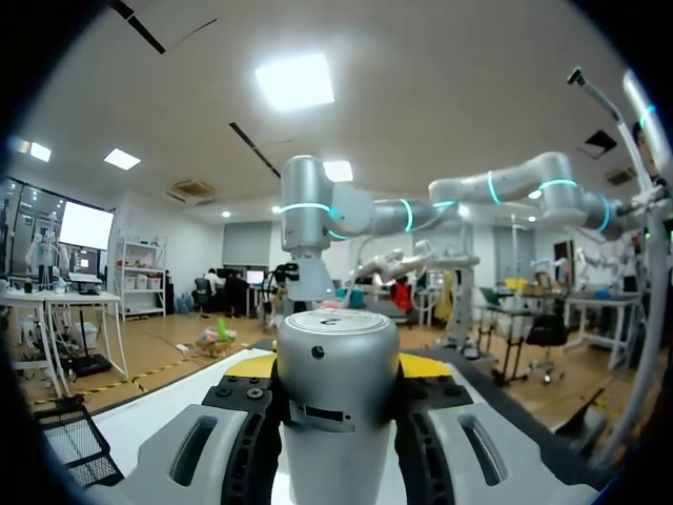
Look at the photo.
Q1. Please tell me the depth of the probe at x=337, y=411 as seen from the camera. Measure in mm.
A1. 67mm.

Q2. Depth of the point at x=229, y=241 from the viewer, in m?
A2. 5.092m.

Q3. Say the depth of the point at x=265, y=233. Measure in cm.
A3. 510.4cm.

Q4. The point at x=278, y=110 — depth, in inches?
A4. 73.1in.

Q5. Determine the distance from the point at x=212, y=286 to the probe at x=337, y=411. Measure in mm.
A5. 5435mm.

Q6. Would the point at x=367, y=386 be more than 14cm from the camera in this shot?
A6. No.

